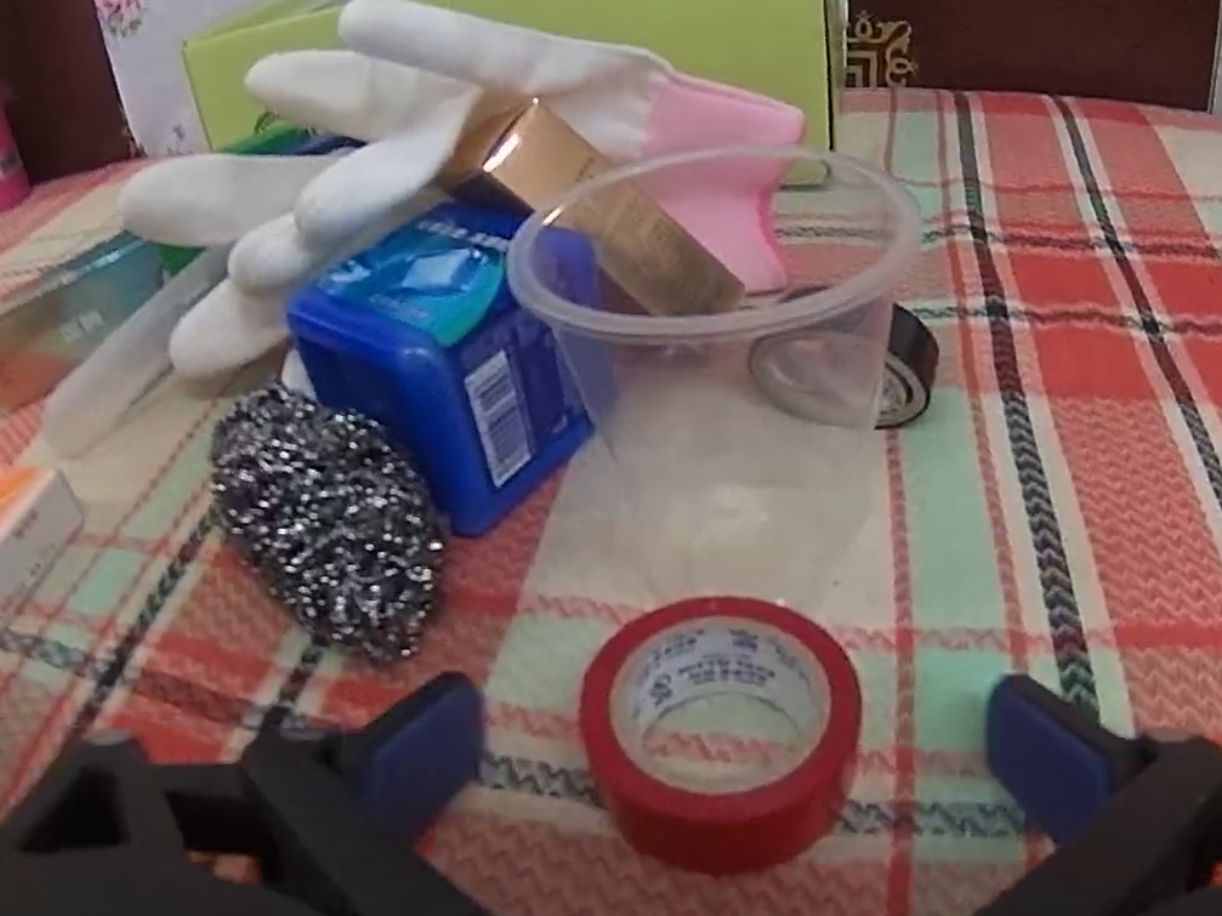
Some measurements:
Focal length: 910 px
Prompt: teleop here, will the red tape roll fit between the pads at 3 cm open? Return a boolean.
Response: false

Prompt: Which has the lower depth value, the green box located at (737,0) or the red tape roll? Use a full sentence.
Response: Of the green box located at (737,0) and the red tape roll, the shallower in depth is the red tape roll.

